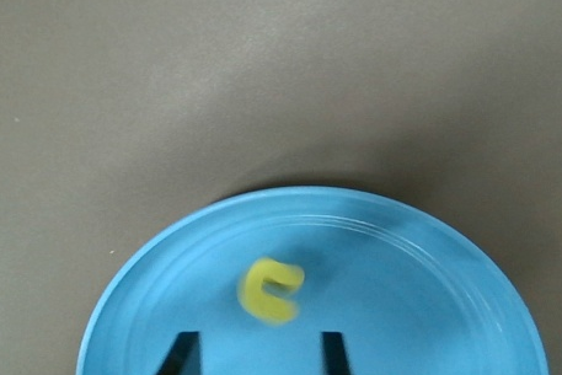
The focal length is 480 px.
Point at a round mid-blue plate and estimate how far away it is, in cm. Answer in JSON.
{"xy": [434, 322], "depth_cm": 20.6}
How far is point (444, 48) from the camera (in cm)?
19.1
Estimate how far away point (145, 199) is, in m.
0.21
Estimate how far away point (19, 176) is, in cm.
20.9
